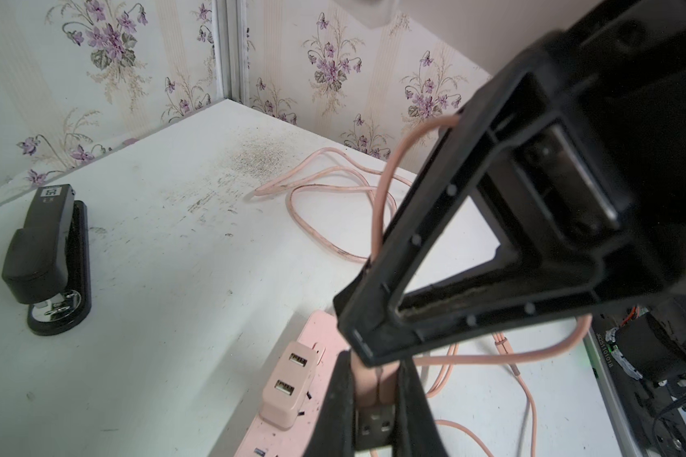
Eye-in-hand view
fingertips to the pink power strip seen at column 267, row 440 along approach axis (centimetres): 4
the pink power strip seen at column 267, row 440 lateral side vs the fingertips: left
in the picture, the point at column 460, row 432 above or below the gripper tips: below
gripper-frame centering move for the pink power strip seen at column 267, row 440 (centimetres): left by 8 and down by 14
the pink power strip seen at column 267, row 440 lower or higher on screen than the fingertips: lower
